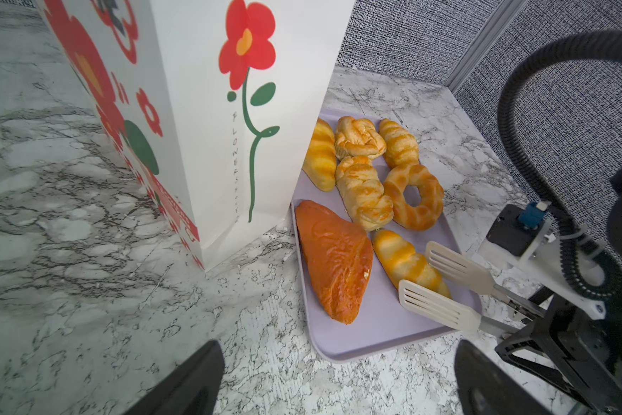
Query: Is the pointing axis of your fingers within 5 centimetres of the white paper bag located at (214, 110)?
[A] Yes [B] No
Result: B
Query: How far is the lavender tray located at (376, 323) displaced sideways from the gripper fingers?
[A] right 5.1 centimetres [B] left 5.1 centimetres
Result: A
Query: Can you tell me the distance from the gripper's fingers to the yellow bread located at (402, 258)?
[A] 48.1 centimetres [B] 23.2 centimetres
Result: B
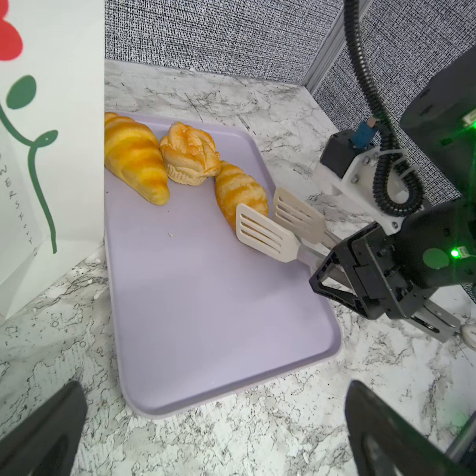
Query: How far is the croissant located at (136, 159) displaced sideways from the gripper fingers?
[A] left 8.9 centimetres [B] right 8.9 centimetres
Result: A
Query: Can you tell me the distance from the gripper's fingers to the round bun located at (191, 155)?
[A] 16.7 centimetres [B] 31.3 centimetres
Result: B
